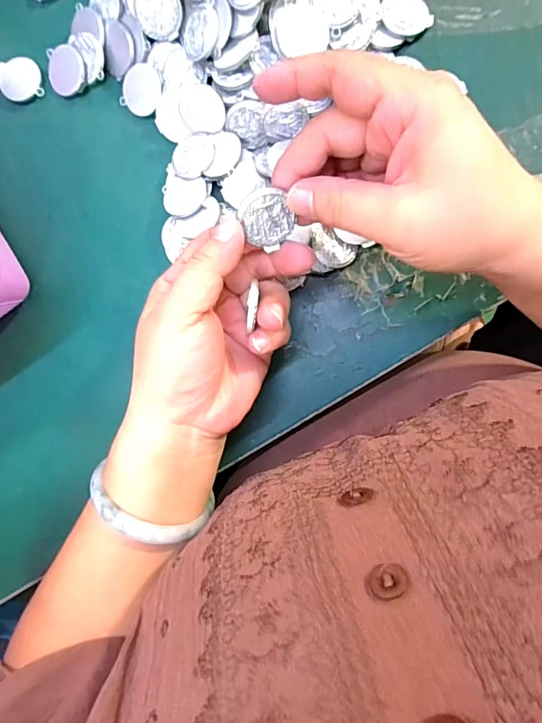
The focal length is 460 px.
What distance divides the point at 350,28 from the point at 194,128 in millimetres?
107

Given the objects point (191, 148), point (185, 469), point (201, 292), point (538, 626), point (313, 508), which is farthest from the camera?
point (191, 148)

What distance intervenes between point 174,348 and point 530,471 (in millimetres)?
149

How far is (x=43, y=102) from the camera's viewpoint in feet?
1.030

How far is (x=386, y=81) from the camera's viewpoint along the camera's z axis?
0.176 m

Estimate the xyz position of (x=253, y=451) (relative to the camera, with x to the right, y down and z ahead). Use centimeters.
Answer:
(-1.2, 5.8, 29.7)

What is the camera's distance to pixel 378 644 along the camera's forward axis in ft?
0.462

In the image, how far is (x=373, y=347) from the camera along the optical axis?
0.286m

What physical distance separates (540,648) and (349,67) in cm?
20.8

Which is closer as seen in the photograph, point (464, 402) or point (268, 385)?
point (464, 402)

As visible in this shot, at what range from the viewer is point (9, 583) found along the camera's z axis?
312mm

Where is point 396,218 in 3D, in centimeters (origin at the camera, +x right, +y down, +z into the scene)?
(5.0, -5.8, 18.6)

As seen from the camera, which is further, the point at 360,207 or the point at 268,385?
the point at 268,385

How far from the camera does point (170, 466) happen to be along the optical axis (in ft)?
0.750

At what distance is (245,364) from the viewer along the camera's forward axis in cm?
24.4

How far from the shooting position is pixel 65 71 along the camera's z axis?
30.4cm

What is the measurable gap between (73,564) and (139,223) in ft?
0.683

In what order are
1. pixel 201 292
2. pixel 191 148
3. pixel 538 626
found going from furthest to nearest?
pixel 191 148, pixel 201 292, pixel 538 626

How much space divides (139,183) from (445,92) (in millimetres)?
200

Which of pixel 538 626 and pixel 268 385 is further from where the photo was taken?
pixel 268 385

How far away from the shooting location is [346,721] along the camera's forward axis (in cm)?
12.6

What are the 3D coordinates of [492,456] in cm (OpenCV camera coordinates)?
(8.5, 3.6, 17.6)
